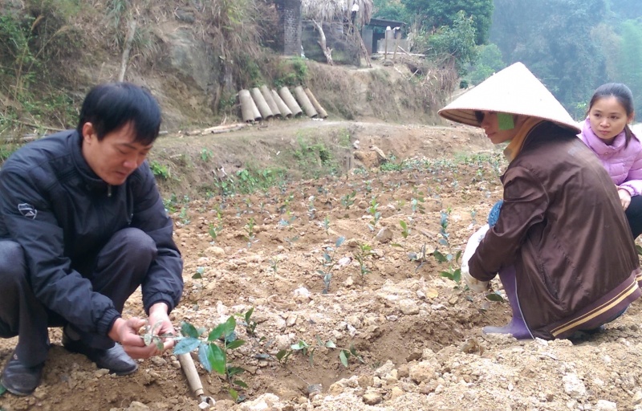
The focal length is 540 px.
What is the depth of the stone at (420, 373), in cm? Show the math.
Opposite edges: (408, 372), (435, 372)
True span ≈ 9.8 cm
Apparent span = 435 - 408 = 27 px
Distance = focal length × true span / apparent span = 540 × 9.8 / 27 = 196.0 cm
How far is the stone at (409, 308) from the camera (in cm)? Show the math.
Opposite edges: (398, 307), (419, 307)
True span ≈ 10.3 cm
Apparent span = 419 - 398 = 21 px
Distance = focal length × true span / apparent span = 540 × 10.3 / 21 = 264.9 cm
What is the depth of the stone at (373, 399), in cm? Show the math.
Opposite edges: (362, 398), (382, 398)
True span ≈ 6.9 cm
Apparent span = 382 - 362 = 20 px
Distance = focal length × true span / apparent span = 540 × 6.9 / 20 = 186.3 cm
